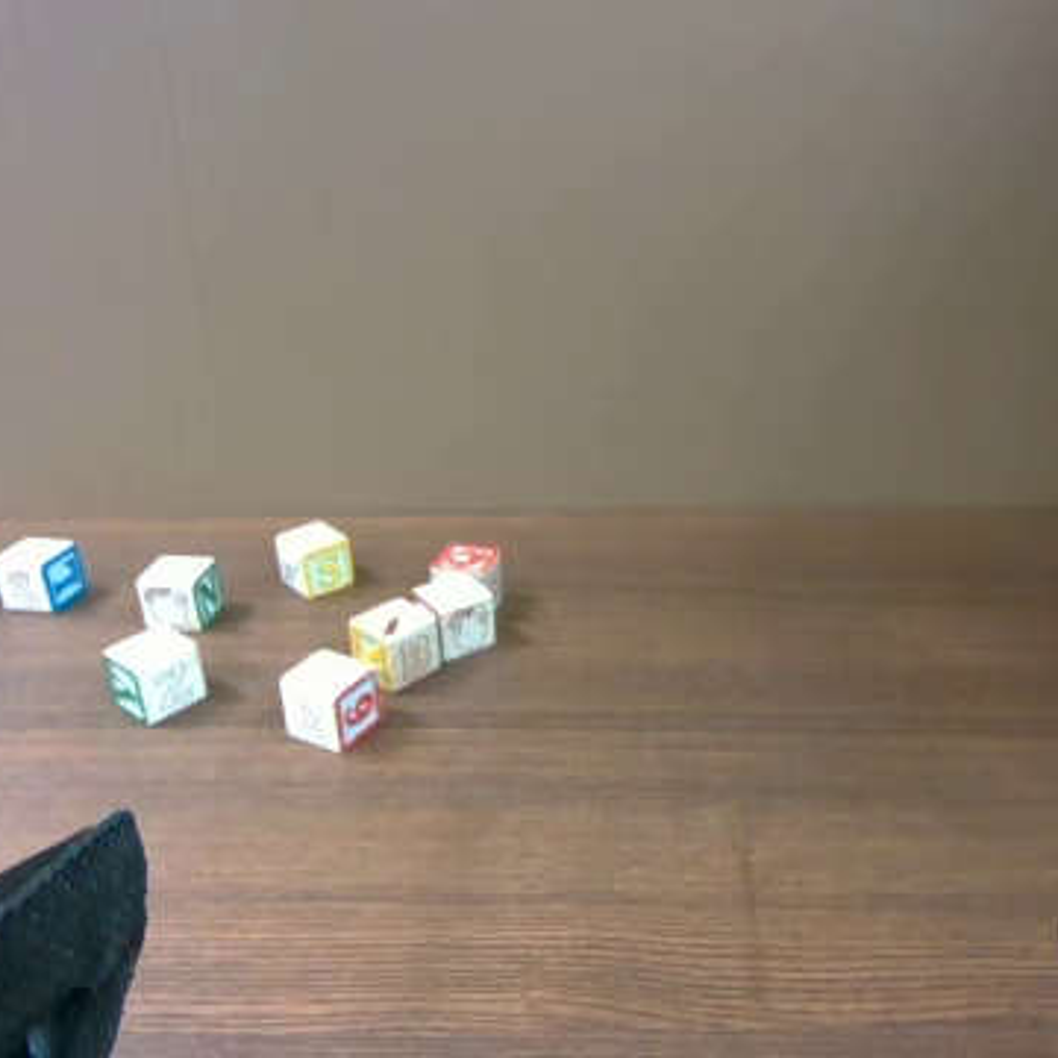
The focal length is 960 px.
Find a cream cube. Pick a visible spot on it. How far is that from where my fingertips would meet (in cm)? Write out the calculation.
Where the fingertips would meet: at (602, 877), depth: about 9.5 cm
Cream cube: at (154, 665), depth: about 42.4 cm
Ahead = object depth - fingertip depth = 42.4 - 9.5 = 32.9 cm
Right of the fingertips: about -20.1 cm
Down from the fingertips: about 2.7 cm
Distance = sqrt(ahead^2 + right^2 + down^2) = sqrt(32.9^2 + (-20.1)^2 + 2.7^2) = 38.6 cm
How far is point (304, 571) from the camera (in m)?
0.53
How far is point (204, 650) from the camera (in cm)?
48.4
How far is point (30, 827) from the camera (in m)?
0.37
